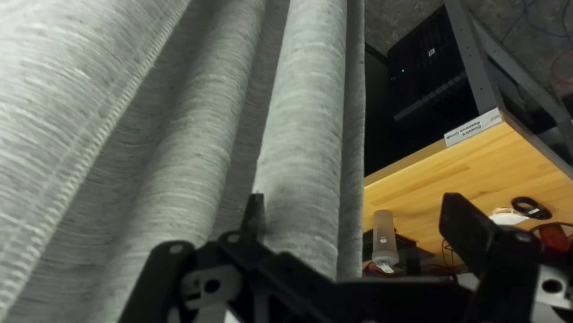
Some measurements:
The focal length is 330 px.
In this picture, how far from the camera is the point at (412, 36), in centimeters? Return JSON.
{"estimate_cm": 153.2}
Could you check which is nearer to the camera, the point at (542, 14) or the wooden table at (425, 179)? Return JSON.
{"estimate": "wooden table at (425, 179)"}
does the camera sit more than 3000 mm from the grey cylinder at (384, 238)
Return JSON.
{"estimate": false}
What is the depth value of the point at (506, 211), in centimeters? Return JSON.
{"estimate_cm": 119.4}
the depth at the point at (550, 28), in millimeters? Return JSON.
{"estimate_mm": 1430}
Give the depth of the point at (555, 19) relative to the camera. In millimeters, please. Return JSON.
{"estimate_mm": 1398}
